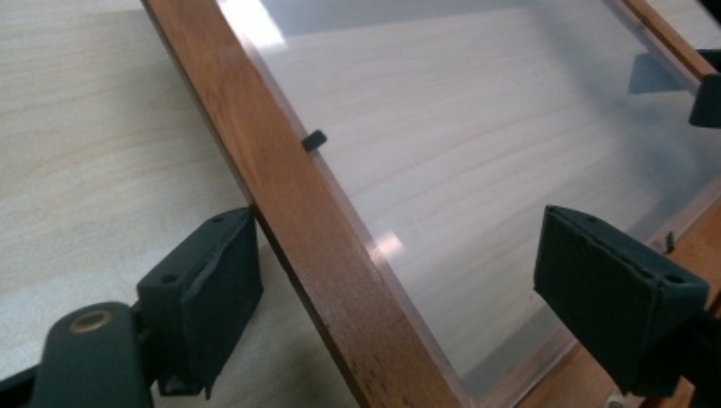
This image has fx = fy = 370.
camera range to the spot at pixel <461, 97>	0.19 metres
camera range to the spot at pixel <162, 276>	0.06 metres
camera range to the spot at pixel <250, 192>	0.09 metres
camera range to the rail located at <327, 255>	0.08 metres
camera range to the spot at pixel <170, 385>	0.06 metres
camera range to the spot at pixel <388, 247>	0.13 metres
the spot at pixel <216, 230> distance to camera	0.08 metres
Euclidean distance the spot at pixel <461, 97> to the rail located at <327, 255>	0.13 metres
